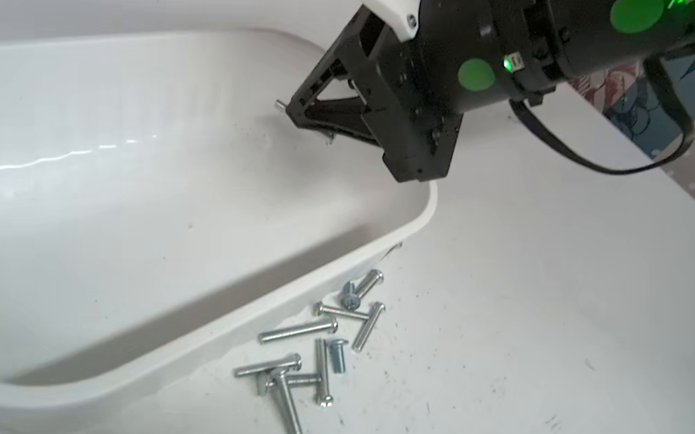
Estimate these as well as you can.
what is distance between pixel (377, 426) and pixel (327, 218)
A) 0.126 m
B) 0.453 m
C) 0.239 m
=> A) 0.126 m
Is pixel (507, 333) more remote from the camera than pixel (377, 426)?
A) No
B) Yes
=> B) Yes
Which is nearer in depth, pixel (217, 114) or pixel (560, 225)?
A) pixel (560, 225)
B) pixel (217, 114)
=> B) pixel (217, 114)
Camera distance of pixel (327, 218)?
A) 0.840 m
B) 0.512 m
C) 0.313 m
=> C) 0.313 m
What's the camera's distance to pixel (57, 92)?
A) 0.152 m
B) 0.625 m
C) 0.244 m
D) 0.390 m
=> C) 0.244 m
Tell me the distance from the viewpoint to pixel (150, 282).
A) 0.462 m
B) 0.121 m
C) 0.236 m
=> C) 0.236 m
